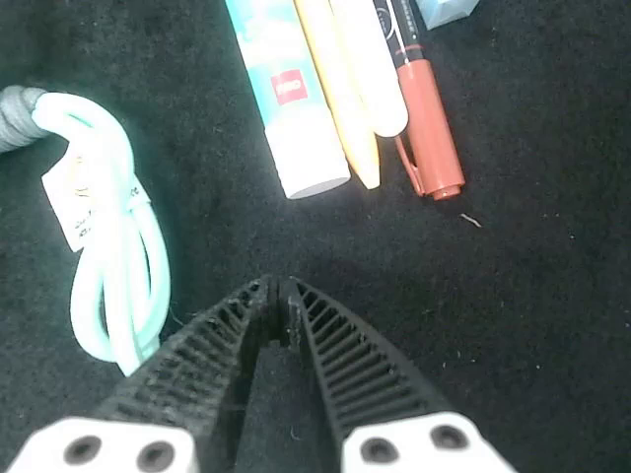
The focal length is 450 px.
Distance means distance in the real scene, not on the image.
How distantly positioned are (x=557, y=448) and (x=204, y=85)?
0.533 feet

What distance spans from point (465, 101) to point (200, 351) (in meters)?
0.113

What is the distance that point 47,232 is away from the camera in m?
0.150

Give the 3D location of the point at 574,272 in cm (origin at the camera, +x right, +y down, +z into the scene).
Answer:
(8.4, 1.3, 14.3)

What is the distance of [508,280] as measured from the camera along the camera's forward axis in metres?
0.143

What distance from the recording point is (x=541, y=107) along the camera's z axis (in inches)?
5.74

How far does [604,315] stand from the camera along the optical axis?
5.58 inches

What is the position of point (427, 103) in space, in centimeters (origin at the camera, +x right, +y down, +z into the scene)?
(3.5, -3.8, 13.6)

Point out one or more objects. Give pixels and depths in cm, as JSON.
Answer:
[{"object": "red-brown marker", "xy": [424, 118], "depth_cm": 13.5}, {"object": "cream pen", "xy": [370, 69], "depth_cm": 13.6}, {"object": "short grey coil", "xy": [15, 112], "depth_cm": 14.1}, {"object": "looped mint strap", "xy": [109, 267], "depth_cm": 13.6}, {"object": "glue stick", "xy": [287, 99], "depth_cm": 13.0}, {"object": "yellow pen", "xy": [340, 109], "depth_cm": 13.7}]

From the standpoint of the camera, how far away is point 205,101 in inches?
5.90

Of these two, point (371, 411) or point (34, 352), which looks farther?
point (34, 352)

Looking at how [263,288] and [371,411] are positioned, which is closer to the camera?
[371,411]

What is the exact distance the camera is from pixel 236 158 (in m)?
0.145

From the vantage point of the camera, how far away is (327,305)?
0.114m

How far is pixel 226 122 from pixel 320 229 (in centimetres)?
4.8

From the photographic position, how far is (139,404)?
83 millimetres

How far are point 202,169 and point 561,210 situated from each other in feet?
0.384
